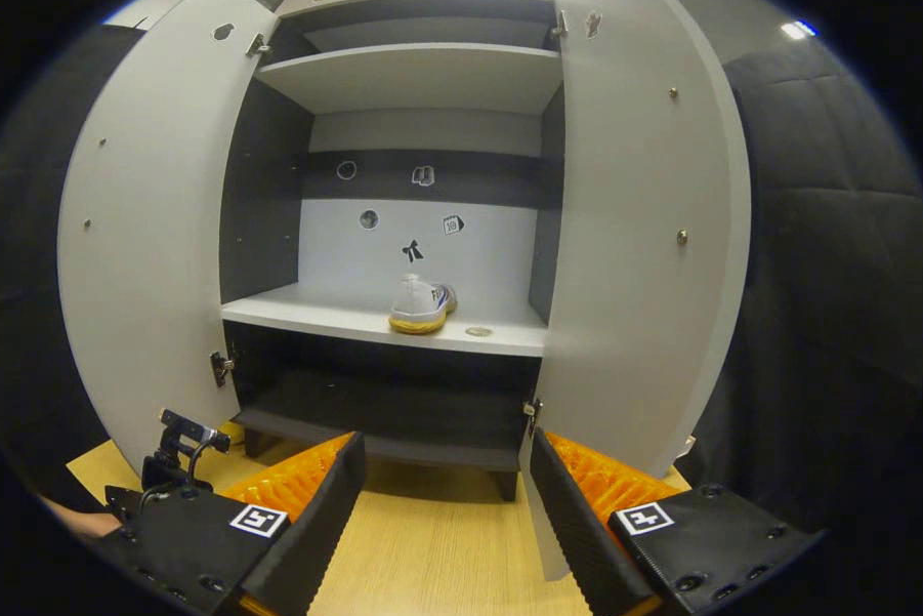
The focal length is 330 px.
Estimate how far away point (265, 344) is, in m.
0.520
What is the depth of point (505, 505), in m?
0.423
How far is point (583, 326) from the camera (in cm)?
27.1
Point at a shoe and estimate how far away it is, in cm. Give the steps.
Position in the image: (426, 301)
Edge pixels: (396, 299), (446, 315)
Apparent span = √((446 - 396)² + (315 - 299)²) = 52 px
Physical span ≈ 6.5 cm
Depth = focal length · physical span / apparent span = 330 · 6.5 / 52 = 41.2 cm
